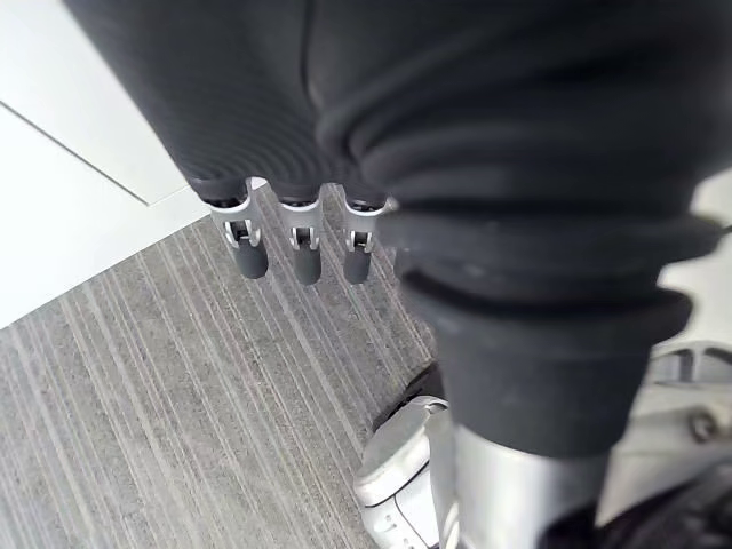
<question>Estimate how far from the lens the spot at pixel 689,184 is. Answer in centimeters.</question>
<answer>6.1</answer>
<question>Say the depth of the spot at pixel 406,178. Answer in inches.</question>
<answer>2.8</answer>
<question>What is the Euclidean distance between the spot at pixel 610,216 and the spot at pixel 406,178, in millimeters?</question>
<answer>37</answer>
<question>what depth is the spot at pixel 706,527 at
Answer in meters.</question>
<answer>0.116</answer>
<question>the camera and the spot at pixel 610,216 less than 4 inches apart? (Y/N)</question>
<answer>Y</answer>
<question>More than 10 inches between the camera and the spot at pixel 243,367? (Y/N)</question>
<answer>Y</answer>
